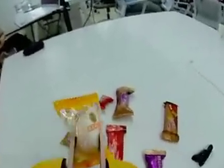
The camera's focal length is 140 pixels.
**From the camera's viewpoint, is point (7,18) closer in than the table at (168,69)? Write 1 for yes and 0 for no.**
0

**How far is point (104,45) away from the table at (168,69)? Reply in plain English.**
About 23.9 centimetres.

**How much further from the lens than the yellow packet at (81,122) is point (104,45)? Reply in plain English.**
Point (104,45) sits 37.5 centimetres further back.

**depth of point (79,155)
Reply in plain English.**
I'd say 10.5 centimetres.

